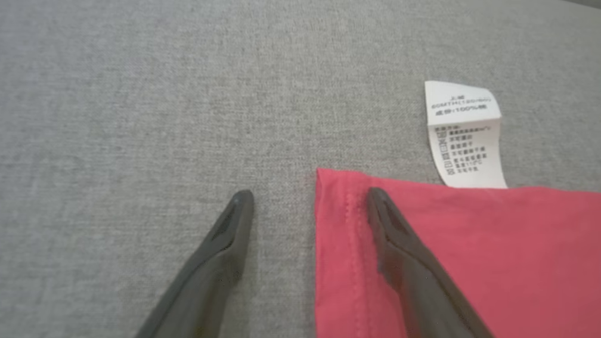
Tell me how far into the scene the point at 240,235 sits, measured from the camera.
8.4 centimeters.
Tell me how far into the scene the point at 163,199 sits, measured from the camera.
9.8 centimeters.
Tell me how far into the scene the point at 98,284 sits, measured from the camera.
8.5 centimeters.
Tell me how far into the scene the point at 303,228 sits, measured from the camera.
9.8 centimeters.
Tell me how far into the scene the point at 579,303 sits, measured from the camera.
9.2 centimeters.
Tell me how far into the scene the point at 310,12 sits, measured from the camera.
14.8 centimeters.
